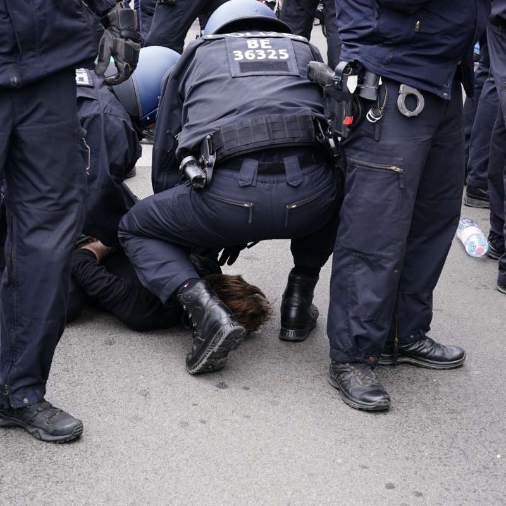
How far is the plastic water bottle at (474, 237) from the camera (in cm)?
484.8
